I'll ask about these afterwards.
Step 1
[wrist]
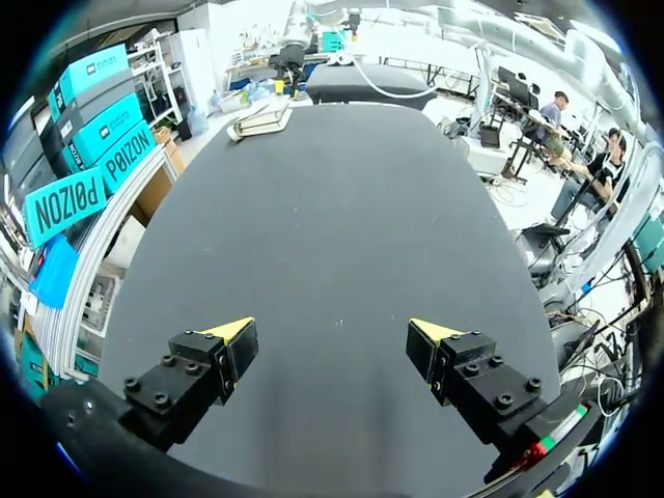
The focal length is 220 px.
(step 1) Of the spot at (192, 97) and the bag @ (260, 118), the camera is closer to the bag @ (260, 118).
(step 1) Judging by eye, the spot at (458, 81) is 2.94 m from the camera.
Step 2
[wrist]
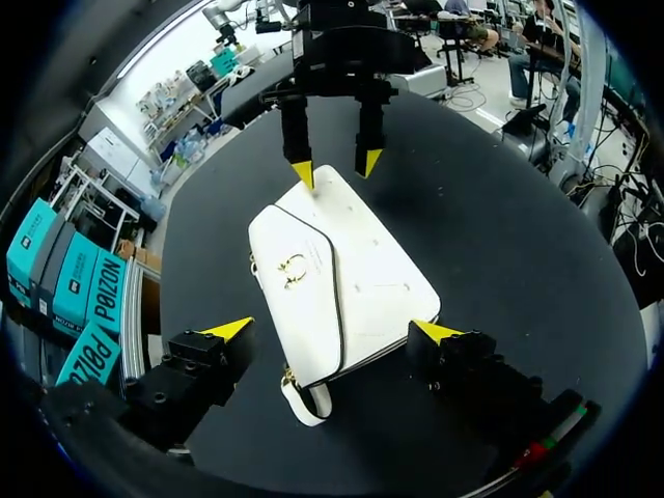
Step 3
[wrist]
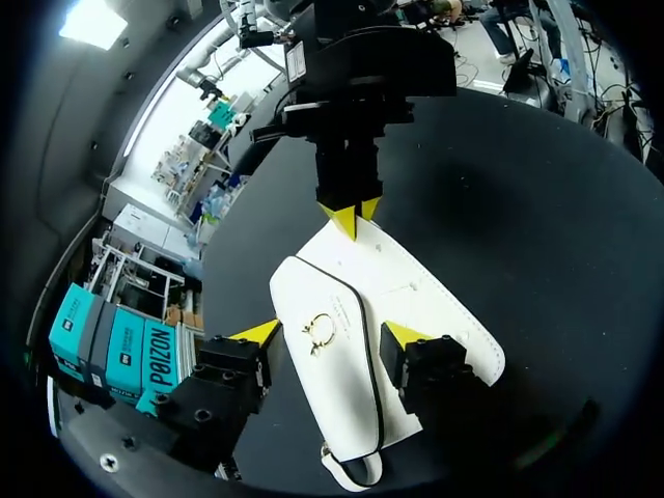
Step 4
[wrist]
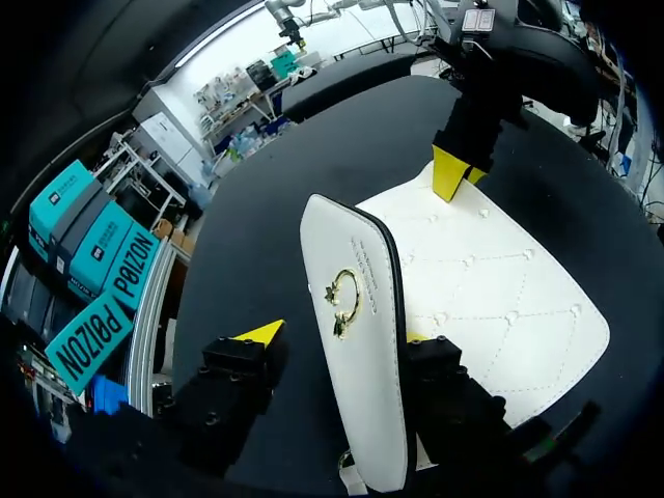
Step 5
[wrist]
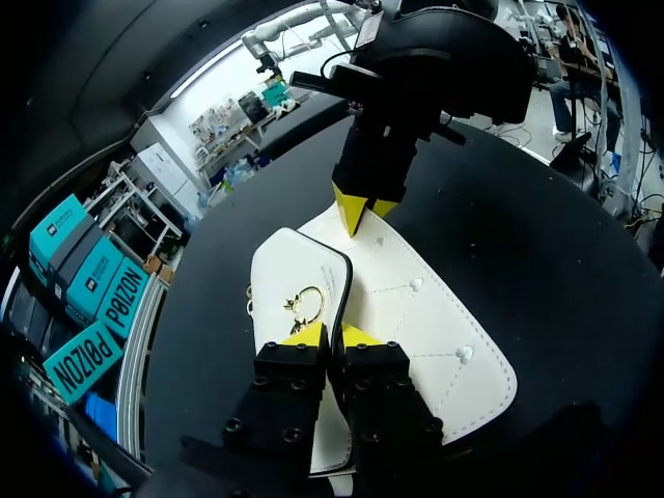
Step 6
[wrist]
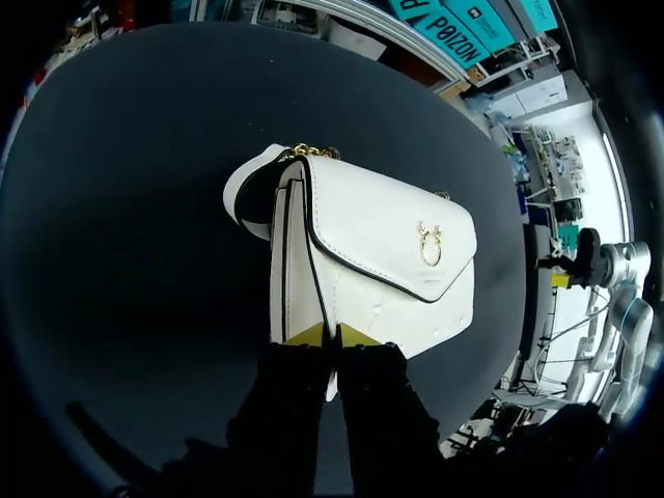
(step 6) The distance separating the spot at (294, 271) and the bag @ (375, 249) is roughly 0.04 m.
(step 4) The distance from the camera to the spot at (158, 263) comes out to 0.65 m.
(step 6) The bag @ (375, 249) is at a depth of 0.12 m.
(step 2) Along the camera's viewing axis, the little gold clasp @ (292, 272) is 0.21 m out.
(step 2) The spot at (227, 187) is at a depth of 0.44 m.
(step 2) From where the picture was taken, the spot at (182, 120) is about 2.84 m away.
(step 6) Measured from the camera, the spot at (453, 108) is 0.36 m away.
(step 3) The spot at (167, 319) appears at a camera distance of 0.78 m.
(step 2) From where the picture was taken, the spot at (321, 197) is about 0.24 m away.
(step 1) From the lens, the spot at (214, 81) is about 2.82 m away.
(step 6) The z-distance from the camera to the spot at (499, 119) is 2.44 m.
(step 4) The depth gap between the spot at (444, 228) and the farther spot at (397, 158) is 0.12 m.
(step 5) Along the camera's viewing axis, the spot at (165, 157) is 2.99 m out.
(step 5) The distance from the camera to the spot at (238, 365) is 0.19 m.
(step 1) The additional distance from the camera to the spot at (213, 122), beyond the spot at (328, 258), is 2.54 m.
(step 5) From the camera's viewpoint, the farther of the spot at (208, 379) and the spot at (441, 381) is the spot at (208, 379).
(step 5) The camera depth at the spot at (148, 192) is 2.51 m.
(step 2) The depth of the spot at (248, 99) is 0.79 m.
